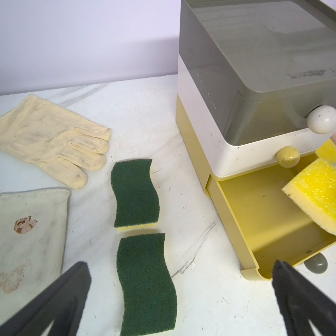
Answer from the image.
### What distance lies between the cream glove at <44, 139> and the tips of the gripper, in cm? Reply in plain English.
Right now, the cream glove at <44, 139> is 40.6 centimeters from the gripper tips.

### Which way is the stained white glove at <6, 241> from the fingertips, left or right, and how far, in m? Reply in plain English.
Laterally, the stained white glove at <6, 241> lies away from the gripper tips by 0.264 meters to the left.

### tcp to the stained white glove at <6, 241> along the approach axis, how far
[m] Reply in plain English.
In the pointing direction, the distance still to close between the jaws and the stained white glove at <6, 241> is 0.142 meters.

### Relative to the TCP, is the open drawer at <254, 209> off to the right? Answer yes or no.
Yes.

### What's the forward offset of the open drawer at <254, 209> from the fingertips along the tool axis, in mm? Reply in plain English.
Counting only the direction the gripper points, the open drawer at <254, 209> is ahead of the jaw tips by 203 millimeters.

